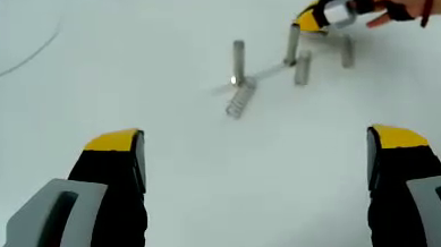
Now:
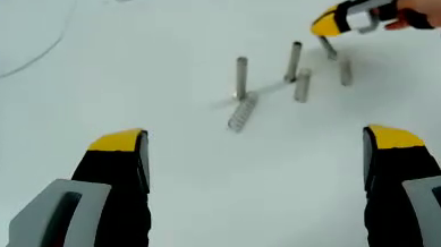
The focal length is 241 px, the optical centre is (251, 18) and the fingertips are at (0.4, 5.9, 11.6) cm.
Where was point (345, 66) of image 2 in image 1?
[346, 47]
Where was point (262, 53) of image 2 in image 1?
[260, 35]
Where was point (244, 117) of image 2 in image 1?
[242, 103]
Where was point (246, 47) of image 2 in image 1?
[243, 30]
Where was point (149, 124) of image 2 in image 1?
[146, 116]
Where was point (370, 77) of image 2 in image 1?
[372, 58]
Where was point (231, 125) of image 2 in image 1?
[230, 111]
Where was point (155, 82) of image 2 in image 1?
[152, 72]
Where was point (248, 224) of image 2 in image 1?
[249, 216]
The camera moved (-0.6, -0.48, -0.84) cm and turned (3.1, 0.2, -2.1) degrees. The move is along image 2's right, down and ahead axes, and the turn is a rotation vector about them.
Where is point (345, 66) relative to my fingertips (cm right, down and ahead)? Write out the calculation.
Same point in image 1: (346, 47)
Lens distortion: small
Without the rotation = (346, 47) rotated by (-3.1, -0.2, 2.1) degrees = (344, 64)
Shift in y = 64 - 66 = -2 px, too small to triangulate
Depth by eye ≈ 32.9 cm
Right of the camera ≈ 13.7 cm
Down from the camera ≈ 7.1 cm
Offset = (right, down, depth) - fingertips = (13.7, 7.1, 32.9) - (0.4, 5.9, 11.6) = (13.3, 1.2, 21.3) cm
Between the fingers? no
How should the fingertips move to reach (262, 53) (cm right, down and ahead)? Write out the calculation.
Same point in image 1: (260, 35)
Lens distortion: small
Without the rotation = (260, 35) rotated by (-3.1, -0.2, 2.1) degrees = (258, 48)
Shift in y = 48 - 53 = -5 px, too small to triangulate
Depth by eye ≈ 35.9 cm
Right of the camera ≈ 1.6 cm
Down from the camera ≈ 5.4 cm
Offset = (right, down, depth) - fingertips = (1.6, 5.4, 35.9) - (0.4, 5.9, 11.6) = (1.2, -0.5, 24.3) cm
Between the fingers? no
